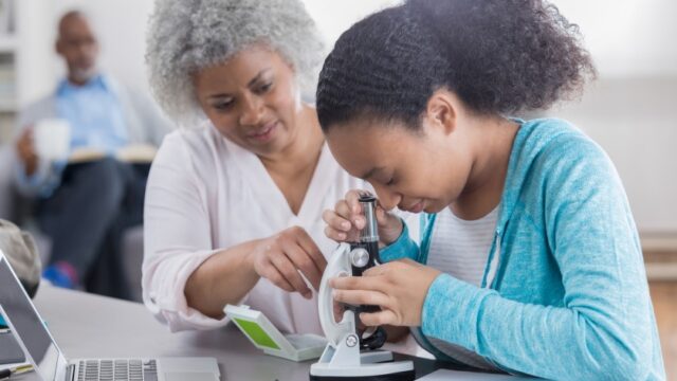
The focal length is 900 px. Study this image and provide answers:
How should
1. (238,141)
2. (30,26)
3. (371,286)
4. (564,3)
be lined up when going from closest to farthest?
(371,286), (238,141), (564,3), (30,26)

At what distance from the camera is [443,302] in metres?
1.06

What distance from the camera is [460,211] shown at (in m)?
1.29

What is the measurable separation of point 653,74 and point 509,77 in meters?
3.22

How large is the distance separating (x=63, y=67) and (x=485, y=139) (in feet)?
15.1

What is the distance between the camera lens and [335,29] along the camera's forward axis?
4.34m

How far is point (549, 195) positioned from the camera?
110 cm

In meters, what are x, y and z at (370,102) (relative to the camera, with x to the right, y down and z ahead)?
(0.04, -0.11, 1.10)

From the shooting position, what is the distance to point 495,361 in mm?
1074

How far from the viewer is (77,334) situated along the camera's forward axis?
1.55 metres

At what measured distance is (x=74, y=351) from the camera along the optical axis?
1.42m

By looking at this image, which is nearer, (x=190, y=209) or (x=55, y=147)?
(x=190, y=209)

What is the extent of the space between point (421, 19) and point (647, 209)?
3.38 m

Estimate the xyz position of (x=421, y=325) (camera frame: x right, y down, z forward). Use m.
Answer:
(0.10, 0.16, 1.08)

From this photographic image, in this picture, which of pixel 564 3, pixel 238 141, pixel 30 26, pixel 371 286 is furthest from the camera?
pixel 30 26

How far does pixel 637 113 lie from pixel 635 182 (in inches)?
12.7

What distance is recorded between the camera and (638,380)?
1019 millimetres

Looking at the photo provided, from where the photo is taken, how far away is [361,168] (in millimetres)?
1137

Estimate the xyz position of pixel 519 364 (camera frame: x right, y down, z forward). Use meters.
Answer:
(0.21, 0.20, 1.05)

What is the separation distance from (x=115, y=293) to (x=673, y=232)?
8.59ft

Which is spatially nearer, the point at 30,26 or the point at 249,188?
the point at 249,188

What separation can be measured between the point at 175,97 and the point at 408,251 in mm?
631

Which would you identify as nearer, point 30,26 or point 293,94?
point 293,94
